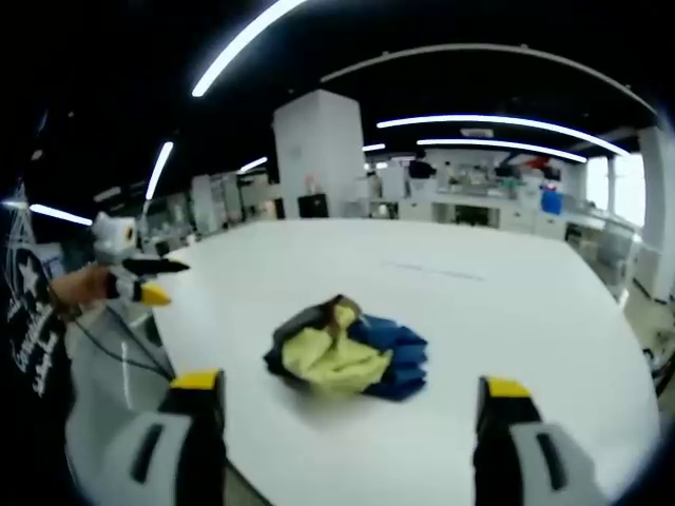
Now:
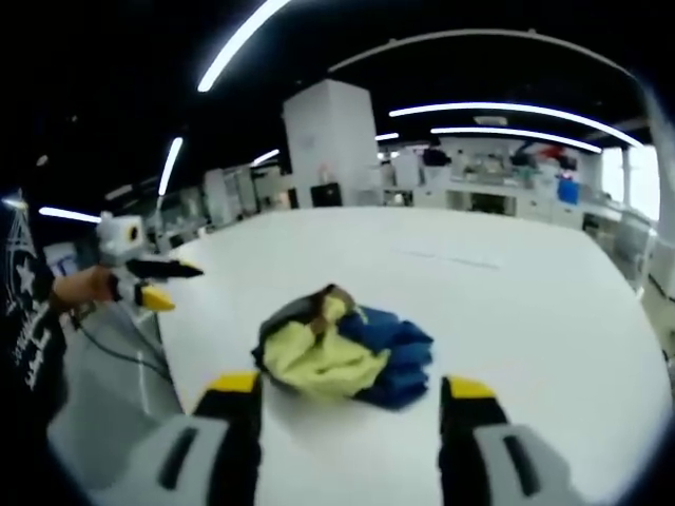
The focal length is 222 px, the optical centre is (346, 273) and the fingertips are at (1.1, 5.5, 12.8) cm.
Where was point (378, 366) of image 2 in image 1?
[383, 364]
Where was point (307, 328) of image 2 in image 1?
[324, 333]
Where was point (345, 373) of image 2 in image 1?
[358, 370]
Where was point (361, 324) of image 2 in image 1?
[366, 329]
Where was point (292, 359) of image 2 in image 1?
[314, 360]
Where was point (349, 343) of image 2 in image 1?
[359, 345]
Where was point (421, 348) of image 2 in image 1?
[417, 349]
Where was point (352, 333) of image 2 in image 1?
[360, 337]
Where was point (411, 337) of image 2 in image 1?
[409, 340]
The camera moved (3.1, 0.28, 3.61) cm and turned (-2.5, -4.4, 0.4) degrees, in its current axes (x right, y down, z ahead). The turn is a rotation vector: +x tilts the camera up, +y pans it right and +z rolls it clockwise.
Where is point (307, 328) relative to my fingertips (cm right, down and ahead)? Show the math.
Same point in image 1: (324, 333)
Lens distortion: small
Without the rotation = (324, 333) rotated by (2.5, 4.4, -0.4) degrees = (342, 323)
Parallax in x = 342 − 307 = 35 px
Pixels from centre = 342 − 346 = -4 px
Depth = (focal length × move right − pixels from centre × move ahead) ÷ parallax = (222 × 3.1 − (-4) × 3.61) ÷ 35 = (688.2 − (-14.44)) ÷ 35 = 702.64 ÷ 35 = 20.1 cm
Right of the camera = (x − centre x) × depth ÷ focal length = (307 − 346) × 20.1 ÷ 222 = -3.5 cm
Down from the camera = (y − centre y) × depth ÷ focal length = (328 − 273) × 20.1 ÷ 222 = 5.0 cm
Offset = (right, down, depth) − fingertips = (-3.5, 5.0, 20.1) − (1.1, 5.5, 12.8) = (-4.6, -0.5, 7.3) cm
Between the fingers? no
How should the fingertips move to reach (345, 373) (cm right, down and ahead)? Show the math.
Same point in image 1: (358, 370)
Lens distortion: small
Without the rotation = (358, 370) rotated by (2.5, 4.4, -0.4) degrees = (375, 359)
Parallax in x = 375 − 345 = 30 px
Pixels from centre = 375 − 346 = 29 px
Depth = (focal length × move right − pixels from centre × move ahead) ÷ parallax = (222 × 3.1 − 29 × 3.61) ÷ 30 = (688.2 − 104.69) ÷ 30 = 583.51 ÷ 30 = 19.5 cm
Right of the camera ≈ -0.1 cm
Down from the camera ≈ 9.4 cm
Offset = (right, down, depth) − fingertips = (-0.1, 9.4, 19.5) − (1.1, 5.5, 12.8) = (-1.2, 3.9, 6.7) cm
Between the fingers? no
